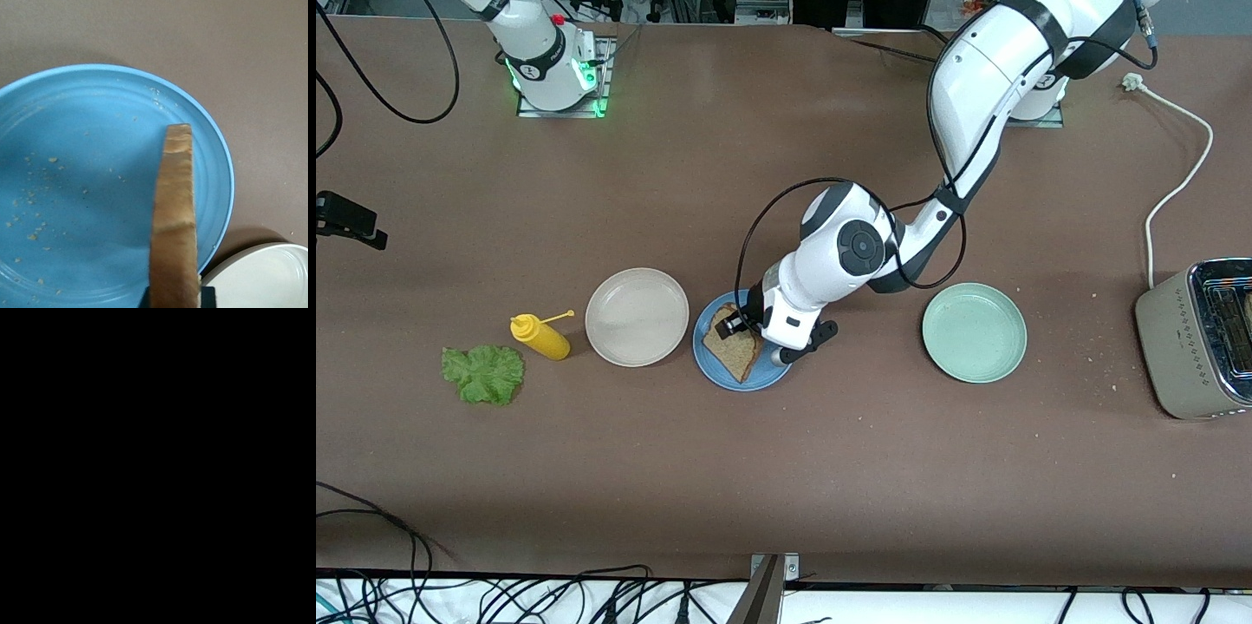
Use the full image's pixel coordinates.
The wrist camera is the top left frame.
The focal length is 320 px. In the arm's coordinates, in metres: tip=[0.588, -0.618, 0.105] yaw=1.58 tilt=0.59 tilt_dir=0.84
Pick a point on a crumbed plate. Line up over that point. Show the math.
Crumbed plate: at (33, 206)
Spot straight below the gripper: (129, 215)
Gap right in the image ≈ -0.062 m
Gap up in the image ≈ 0.024 m
Image right, in the arm's axes = (cos(yaw), sin(yaw)) = (cos(1.58), sin(1.58)) = (-0.009, 1.000)
Image up, in the arm's axes = (-sin(yaw), cos(yaw)) = (-1.000, -0.009)
Move = gap right × image right + gap up × image up = -0.062 × (-0.009, 1.000) + 0.024 × (-1.000, -0.009) = (-0.023, -0.062) m
Target = tip + move = (0.588, -0.618) + (-0.023, -0.062) = (0.565, -0.680) m
Distance to move = √((-0.023)² + (-0.062)²) = 0.066 m
Already lined up (within 0.02 m)? 0.066 ≥ 0.02, so no
